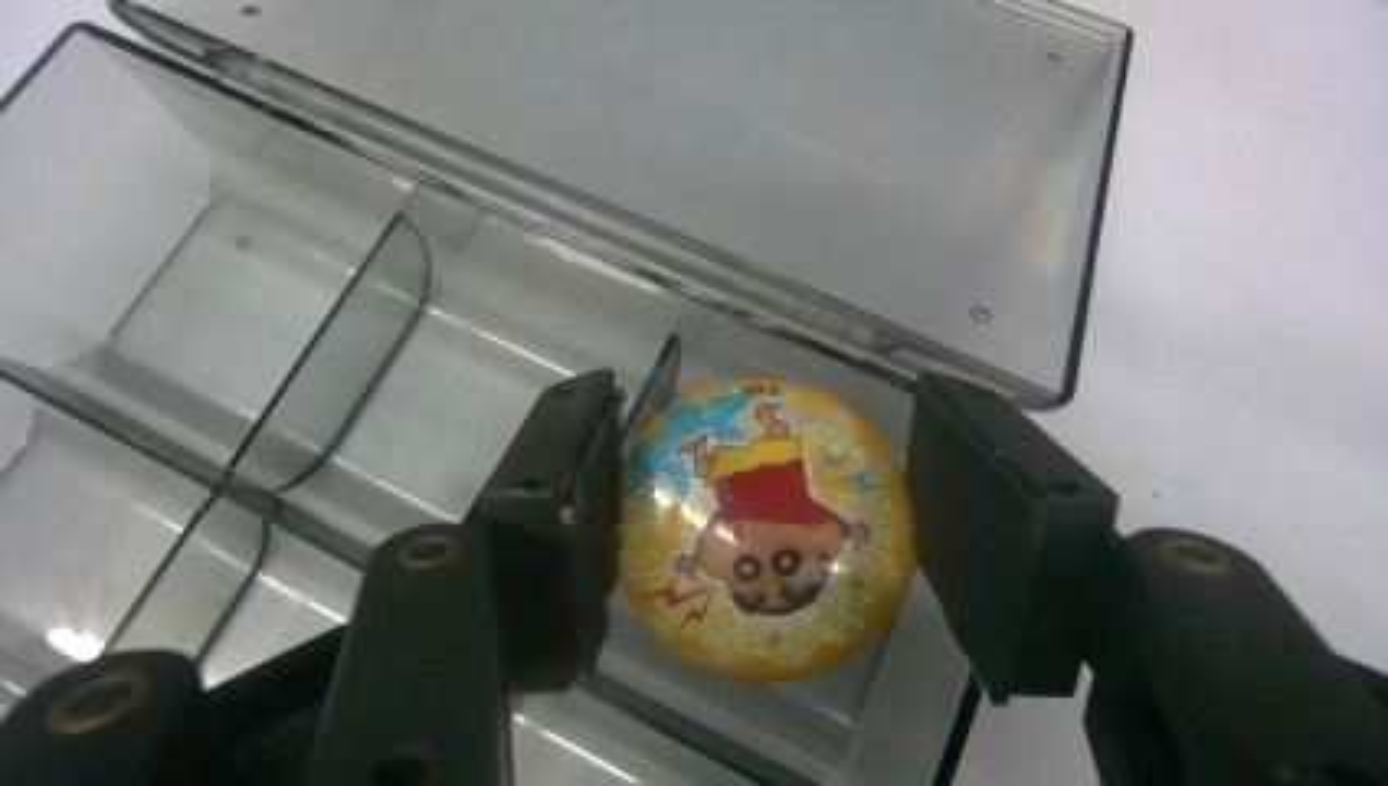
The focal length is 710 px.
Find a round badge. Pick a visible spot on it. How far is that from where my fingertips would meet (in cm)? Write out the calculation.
Where the fingertips would meet: pixel (749, 434), depth ≈ 11.2 cm
Round badge: pixel (767, 548), depth ≈ 8.4 cm
Ahead = object depth − fingertip depth = 8.4 − 11.2 = -2.8 cm
Right of the fingertips ≈ 0.0 cm
Down from the fingertips ≈ 1.2 cm
Distance = √(ahead² + right² + down²) = √((-2.8)² + 0.0² + 1.2²) = 3.0 cm
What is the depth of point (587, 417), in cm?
8.5
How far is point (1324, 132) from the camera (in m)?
0.171
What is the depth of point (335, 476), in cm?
14.3
